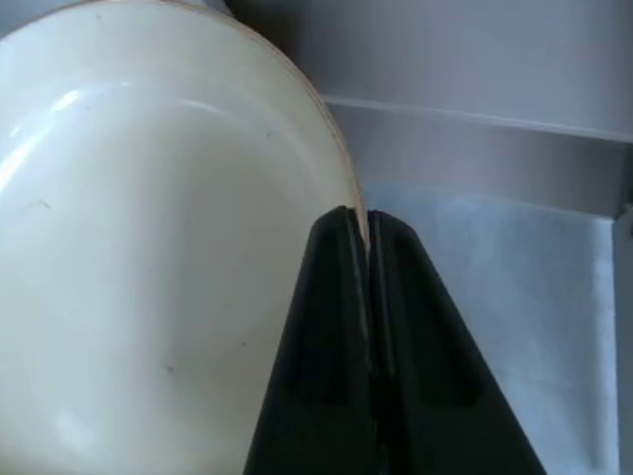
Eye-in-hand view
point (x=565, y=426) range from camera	85.4 centimeters
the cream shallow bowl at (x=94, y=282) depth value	18.1 centimeters
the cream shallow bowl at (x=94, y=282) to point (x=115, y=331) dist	1.7 centimeters
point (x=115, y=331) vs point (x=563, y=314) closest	point (x=115, y=331)
